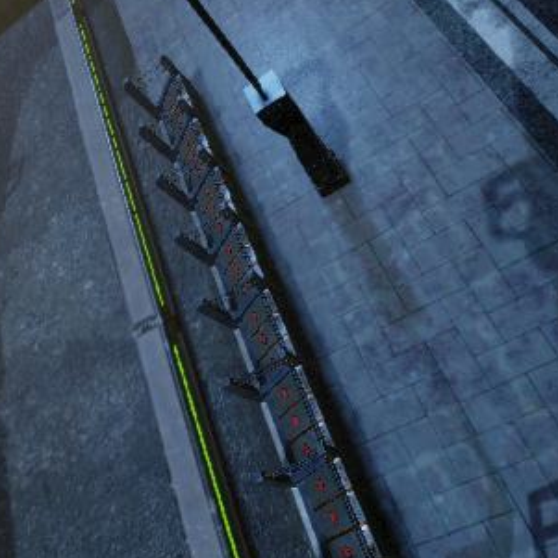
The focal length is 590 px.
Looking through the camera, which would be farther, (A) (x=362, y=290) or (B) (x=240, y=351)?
(B) (x=240, y=351)

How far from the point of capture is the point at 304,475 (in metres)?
7.89

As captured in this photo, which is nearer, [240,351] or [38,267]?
[240,351]

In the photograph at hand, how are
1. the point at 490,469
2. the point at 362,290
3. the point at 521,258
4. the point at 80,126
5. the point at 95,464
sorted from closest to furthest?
1. the point at 490,469
2. the point at 521,258
3. the point at 362,290
4. the point at 95,464
5. the point at 80,126

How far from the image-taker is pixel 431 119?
9.25 m

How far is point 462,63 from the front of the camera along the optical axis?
30.6 feet

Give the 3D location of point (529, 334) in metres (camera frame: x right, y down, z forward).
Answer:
(2.94, 0.62, 7.89)

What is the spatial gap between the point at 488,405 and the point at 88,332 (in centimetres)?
766

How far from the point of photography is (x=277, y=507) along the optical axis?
916 centimetres

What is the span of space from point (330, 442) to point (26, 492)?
7.01m

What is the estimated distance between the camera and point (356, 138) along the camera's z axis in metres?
9.65

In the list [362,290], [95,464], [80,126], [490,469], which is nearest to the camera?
[490,469]

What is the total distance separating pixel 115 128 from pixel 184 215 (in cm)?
363

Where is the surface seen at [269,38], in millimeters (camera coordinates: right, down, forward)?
(-215, -4621, 11050)

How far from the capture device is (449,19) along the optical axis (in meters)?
9.66

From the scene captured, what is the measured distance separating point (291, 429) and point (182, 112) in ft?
18.0

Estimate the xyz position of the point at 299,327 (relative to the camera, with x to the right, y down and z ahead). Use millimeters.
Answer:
(230, 666, 8943)

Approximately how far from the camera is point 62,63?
50.1ft

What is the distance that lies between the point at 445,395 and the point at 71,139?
35.1 feet

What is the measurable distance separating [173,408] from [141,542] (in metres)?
2.36

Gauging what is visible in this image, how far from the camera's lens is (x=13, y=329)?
42.2 feet

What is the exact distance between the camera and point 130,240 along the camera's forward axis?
37.2 ft

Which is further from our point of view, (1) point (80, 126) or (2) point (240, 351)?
(1) point (80, 126)
